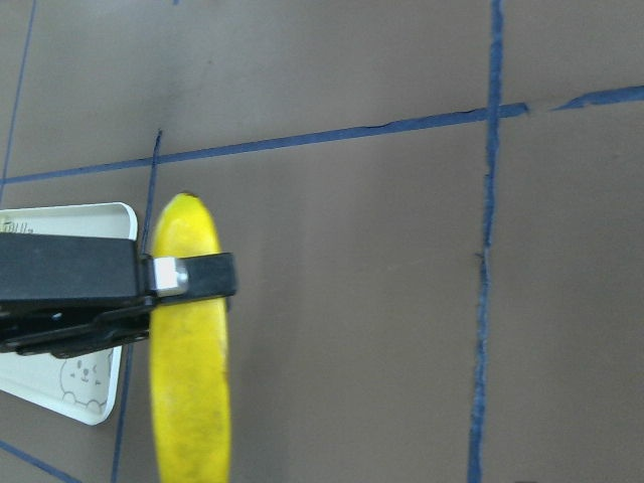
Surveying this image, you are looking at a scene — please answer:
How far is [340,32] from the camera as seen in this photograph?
44.6cm

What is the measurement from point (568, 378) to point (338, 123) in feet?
0.914

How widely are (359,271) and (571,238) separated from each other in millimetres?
162

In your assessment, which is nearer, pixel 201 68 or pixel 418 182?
pixel 418 182

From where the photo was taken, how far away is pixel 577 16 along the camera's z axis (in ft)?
1.095

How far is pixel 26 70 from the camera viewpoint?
2.638 feet

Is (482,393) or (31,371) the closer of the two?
(482,393)

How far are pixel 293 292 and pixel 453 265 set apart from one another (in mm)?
151

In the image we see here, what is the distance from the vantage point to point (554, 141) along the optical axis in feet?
1.083

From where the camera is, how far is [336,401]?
0.393 metres

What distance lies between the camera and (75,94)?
701 millimetres

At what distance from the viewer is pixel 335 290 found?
0.409 m

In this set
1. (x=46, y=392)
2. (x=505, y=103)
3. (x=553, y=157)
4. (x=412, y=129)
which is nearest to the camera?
(x=553, y=157)

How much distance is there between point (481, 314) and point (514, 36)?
0.700 ft

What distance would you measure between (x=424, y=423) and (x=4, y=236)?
0.296 m

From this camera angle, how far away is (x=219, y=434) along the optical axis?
0.782ft

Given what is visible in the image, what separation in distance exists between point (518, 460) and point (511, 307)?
102 millimetres

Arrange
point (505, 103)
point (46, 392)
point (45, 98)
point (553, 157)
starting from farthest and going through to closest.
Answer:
point (45, 98) → point (46, 392) → point (505, 103) → point (553, 157)

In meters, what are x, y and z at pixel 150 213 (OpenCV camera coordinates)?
(-0.209, -0.032, 0.564)

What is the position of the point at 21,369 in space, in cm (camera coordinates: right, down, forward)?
(-43.3, 18.6, 66.5)

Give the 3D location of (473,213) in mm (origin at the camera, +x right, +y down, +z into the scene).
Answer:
(114, -20, 354)

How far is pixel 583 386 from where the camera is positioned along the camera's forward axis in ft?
0.984

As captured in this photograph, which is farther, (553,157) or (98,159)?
(98,159)
